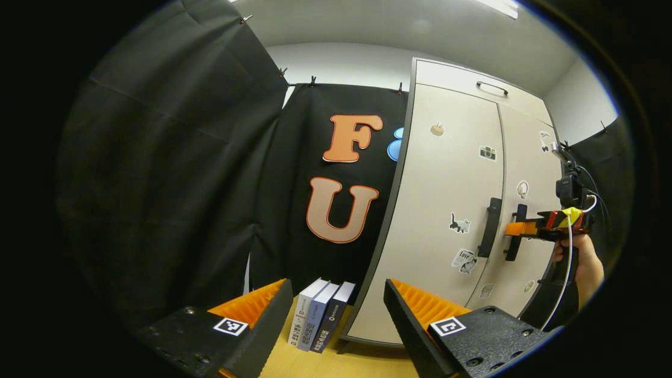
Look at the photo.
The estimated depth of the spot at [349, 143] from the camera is 0.944 metres.
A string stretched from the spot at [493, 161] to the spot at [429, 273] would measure 0.339 metres.
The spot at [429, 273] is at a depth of 0.350 metres.
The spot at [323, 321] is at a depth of 0.403 metres.
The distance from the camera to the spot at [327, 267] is 0.876 metres.
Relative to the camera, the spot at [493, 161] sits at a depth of 0.353 metres.
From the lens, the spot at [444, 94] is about 0.415 metres away.
